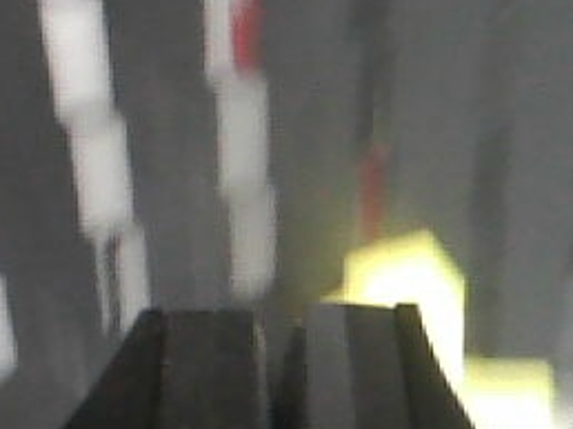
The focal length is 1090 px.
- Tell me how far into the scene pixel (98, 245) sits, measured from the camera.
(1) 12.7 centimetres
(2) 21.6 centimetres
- (1) 12.7 centimetres
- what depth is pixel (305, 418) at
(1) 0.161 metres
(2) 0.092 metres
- (2) 0.092 metres
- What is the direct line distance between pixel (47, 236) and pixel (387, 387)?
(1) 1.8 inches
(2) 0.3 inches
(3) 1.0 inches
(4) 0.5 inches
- (1) 1.8 inches
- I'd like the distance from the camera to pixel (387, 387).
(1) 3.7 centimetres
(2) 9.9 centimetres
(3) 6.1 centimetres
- (2) 9.9 centimetres
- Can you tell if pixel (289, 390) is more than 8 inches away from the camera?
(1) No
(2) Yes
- (1) No
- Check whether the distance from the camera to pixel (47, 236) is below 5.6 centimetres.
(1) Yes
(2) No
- (2) No
